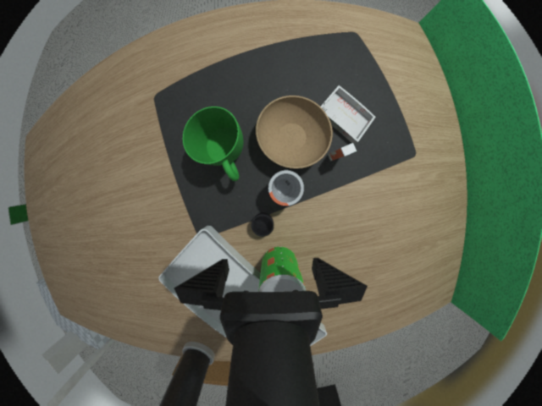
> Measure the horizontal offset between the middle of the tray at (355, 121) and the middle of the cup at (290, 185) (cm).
18.3 centimeters
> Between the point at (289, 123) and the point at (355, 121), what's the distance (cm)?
13.0 centimeters
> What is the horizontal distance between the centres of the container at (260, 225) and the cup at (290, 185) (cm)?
7.3 centimeters
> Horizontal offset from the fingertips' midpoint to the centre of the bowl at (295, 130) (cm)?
16.4 centimeters
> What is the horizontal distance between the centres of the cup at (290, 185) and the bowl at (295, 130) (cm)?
9.2 centimeters
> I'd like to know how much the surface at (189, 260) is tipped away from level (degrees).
0 degrees
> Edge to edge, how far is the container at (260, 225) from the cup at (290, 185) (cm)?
3.1 centimeters
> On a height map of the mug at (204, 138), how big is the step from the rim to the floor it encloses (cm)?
8.5 centimeters
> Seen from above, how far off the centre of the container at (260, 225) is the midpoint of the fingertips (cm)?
1.5 centimeters
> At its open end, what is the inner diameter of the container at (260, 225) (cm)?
3.3 centimeters
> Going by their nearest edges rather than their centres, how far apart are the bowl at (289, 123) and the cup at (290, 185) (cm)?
0.7 centimeters
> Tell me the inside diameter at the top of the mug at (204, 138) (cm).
8.1 centimeters
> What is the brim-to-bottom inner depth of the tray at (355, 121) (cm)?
1.9 centimeters
